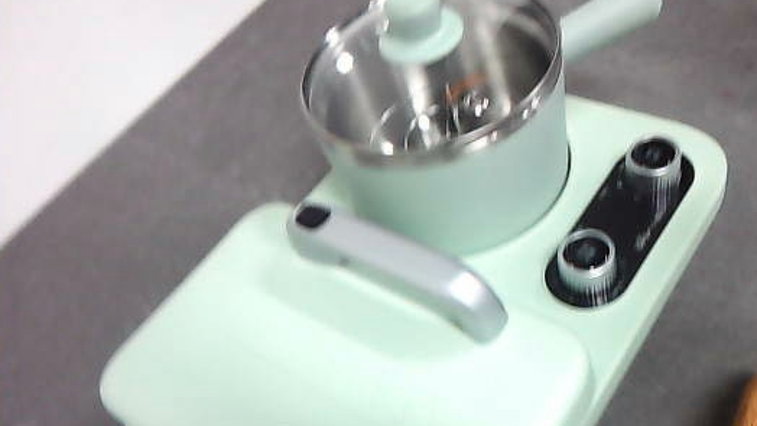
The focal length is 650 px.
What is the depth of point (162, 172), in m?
0.63
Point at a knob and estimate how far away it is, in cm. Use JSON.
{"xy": [587, 260], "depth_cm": 37.9}
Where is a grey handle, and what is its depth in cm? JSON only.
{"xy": [330, 236], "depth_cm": 36.1}
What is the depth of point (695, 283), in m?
0.44
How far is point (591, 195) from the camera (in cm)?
43.0
